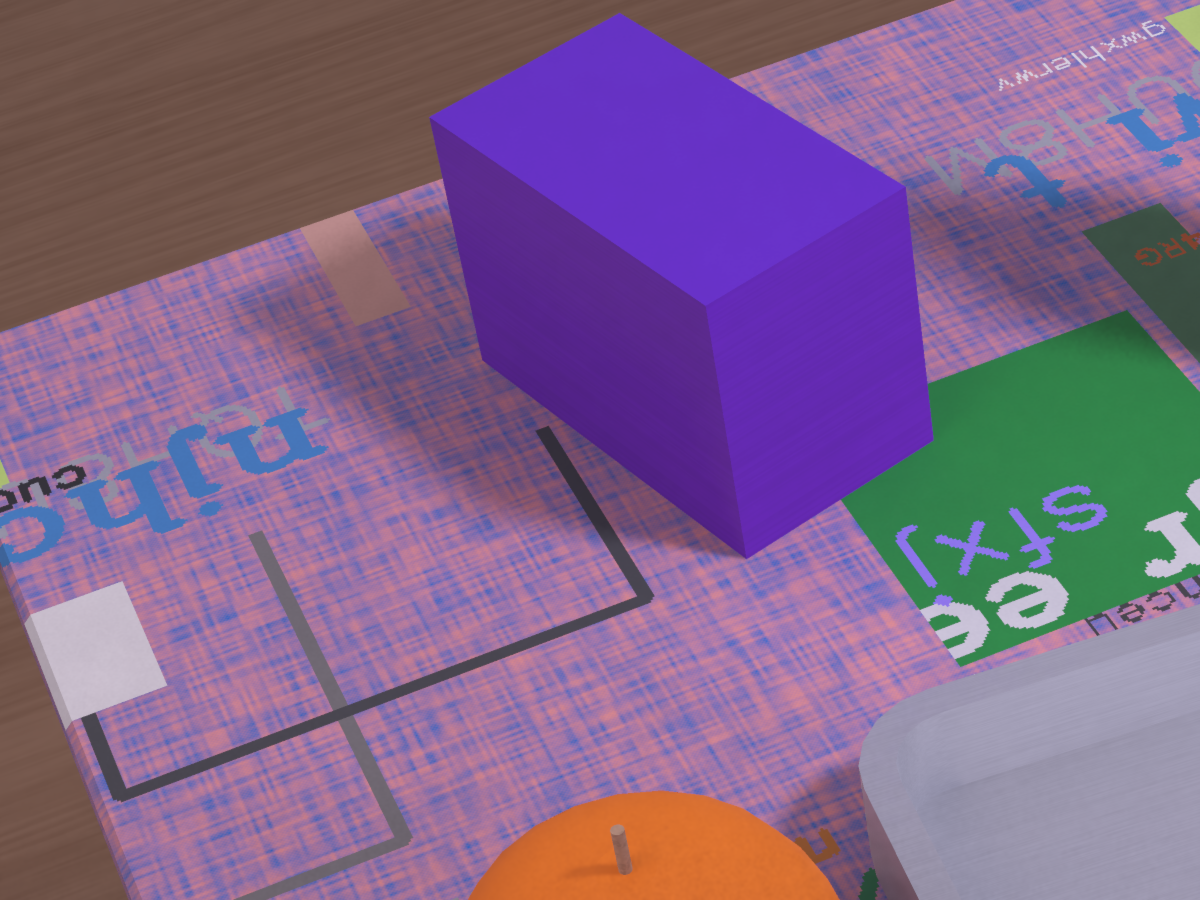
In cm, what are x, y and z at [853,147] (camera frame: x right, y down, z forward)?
(6.5, -7.7, 87.6)

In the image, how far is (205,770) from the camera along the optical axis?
29.04 inches

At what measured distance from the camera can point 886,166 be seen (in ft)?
2.845

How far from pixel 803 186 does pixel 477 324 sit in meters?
0.111

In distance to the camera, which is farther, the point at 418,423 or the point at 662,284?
the point at 418,423

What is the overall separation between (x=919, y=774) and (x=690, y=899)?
0.107 m

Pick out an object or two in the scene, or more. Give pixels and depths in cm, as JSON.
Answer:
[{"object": "block", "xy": [689, 279], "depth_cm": 72.5}]

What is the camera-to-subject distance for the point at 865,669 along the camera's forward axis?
731 mm

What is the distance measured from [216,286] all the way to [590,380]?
0.131m

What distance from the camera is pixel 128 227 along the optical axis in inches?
89.55

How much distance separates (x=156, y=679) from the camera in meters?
0.762

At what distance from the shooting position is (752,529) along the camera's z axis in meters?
0.760

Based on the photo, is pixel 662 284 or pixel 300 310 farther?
pixel 300 310

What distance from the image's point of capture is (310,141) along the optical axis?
91.33 inches

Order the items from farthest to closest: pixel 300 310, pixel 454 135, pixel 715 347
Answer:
pixel 300 310, pixel 454 135, pixel 715 347

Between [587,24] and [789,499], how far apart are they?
5.400 feet

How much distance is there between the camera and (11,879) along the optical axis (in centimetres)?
183.1

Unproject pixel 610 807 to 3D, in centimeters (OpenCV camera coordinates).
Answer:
(0.2, 6.4, 61.8)
